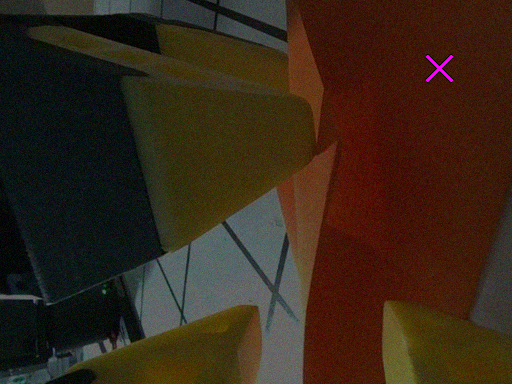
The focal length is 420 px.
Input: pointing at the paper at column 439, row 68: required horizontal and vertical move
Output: 2.9 centimetres right, then 4.9 centimetres up.
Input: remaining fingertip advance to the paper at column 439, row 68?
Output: 3.4 centimetres.
